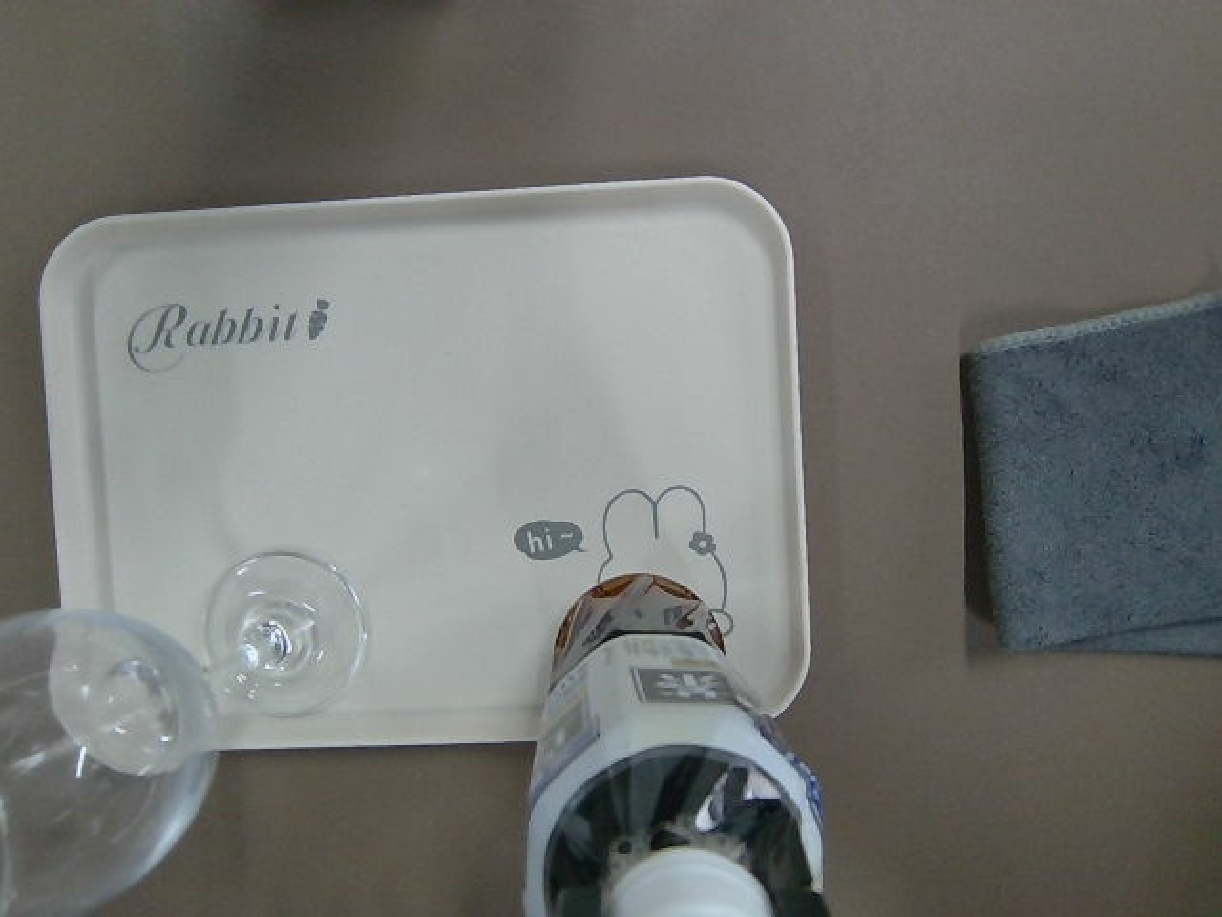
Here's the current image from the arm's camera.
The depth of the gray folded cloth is 34.0 centimeters.
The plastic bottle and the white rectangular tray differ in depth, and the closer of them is the plastic bottle.
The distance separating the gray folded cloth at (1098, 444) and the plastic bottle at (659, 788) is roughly 25.3 centimeters.
